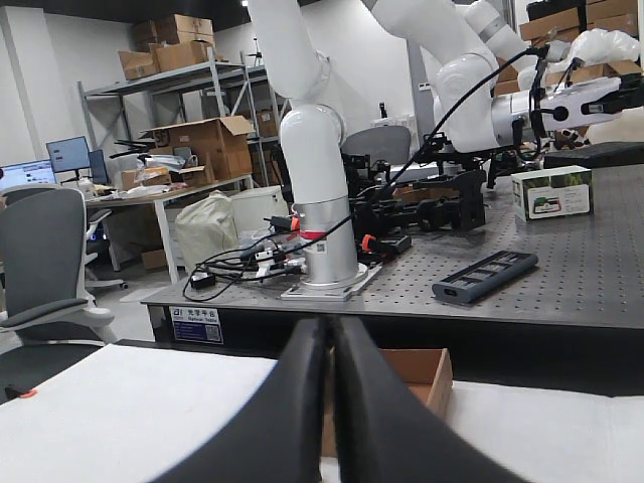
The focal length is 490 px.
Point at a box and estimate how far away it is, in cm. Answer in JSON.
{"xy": [557, 191], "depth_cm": 113.2}
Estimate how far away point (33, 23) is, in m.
4.96
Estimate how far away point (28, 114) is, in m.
4.90
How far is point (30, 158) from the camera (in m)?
4.93
